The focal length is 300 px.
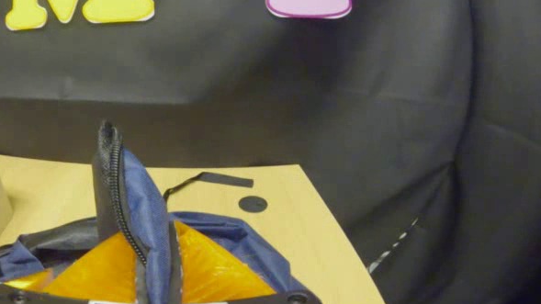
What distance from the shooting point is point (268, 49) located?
0.543 metres

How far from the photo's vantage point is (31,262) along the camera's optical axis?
30.0 centimetres

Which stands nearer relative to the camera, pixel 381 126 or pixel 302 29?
pixel 302 29

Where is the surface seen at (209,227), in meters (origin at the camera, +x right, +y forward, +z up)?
(-0.086, 0.450, -0.132)

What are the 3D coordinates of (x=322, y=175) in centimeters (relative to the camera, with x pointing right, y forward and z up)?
(13.0, 72.2, -6.4)

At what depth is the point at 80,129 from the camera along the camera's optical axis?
557 millimetres

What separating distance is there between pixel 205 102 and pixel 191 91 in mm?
38

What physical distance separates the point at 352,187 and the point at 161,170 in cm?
46.8

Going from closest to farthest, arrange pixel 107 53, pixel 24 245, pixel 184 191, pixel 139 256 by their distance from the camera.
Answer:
pixel 139 256
pixel 24 245
pixel 107 53
pixel 184 191

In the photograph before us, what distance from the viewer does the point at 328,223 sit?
56.9 cm

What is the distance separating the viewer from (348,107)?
2.102 feet

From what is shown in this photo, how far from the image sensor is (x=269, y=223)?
553mm

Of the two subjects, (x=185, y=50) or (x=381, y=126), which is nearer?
(x=185, y=50)

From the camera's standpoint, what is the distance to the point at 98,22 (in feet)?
1.527

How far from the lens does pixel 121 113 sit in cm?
55.7

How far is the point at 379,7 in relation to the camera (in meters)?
0.529

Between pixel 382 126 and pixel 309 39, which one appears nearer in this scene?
pixel 309 39

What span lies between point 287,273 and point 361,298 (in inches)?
5.90

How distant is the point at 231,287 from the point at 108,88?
22.32 inches

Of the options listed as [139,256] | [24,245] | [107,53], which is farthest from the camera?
[107,53]

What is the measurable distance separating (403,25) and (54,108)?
2.576 feet

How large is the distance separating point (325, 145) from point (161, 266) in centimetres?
61.4

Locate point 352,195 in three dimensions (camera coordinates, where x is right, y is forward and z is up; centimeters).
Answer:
(21.7, 75.3, -12.5)
